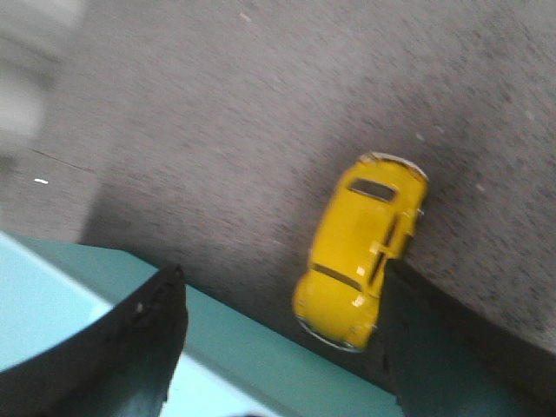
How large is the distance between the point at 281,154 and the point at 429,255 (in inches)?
4.55

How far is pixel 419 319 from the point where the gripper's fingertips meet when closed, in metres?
0.041

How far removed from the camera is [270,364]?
7.82 inches

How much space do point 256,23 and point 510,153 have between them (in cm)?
20.0

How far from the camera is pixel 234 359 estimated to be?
186mm

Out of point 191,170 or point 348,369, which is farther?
point 191,170

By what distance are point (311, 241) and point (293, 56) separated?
131 millimetres

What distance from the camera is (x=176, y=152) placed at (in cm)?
33.7

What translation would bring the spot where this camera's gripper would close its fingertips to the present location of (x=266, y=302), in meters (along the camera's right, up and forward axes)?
(-0.008, -0.038, 0.158)

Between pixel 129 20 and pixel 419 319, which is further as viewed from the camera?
pixel 129 20

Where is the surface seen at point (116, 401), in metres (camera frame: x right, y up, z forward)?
(-0.026, -0.034, 0.070)

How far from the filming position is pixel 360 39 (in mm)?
280

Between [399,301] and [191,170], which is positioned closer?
[399,301]

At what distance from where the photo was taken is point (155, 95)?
1.184 ft

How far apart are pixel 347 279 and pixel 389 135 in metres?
0.093

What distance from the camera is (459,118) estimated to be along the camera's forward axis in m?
0.242

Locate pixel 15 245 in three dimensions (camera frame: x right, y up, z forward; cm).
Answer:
(-14.1, -2.9, 23.2)

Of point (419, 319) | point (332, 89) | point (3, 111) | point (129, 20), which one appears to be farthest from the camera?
point (3, 111)

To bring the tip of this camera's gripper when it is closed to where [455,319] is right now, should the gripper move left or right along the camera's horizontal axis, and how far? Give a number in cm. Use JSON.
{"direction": "right", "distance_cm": 3.3}

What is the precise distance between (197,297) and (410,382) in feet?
0.664

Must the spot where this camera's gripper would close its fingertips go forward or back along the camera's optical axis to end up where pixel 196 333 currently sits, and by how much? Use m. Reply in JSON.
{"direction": "forward", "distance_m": 0.085}

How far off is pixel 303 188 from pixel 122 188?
16.7cm

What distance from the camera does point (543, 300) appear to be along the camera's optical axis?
208 mm

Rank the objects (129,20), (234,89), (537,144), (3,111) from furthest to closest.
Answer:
(3,111) → (129,20) → (234,89) → (537,144)

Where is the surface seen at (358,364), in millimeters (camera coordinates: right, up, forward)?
(45, -97, 242)

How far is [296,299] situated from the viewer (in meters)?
0.247

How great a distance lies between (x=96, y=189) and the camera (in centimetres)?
37.2
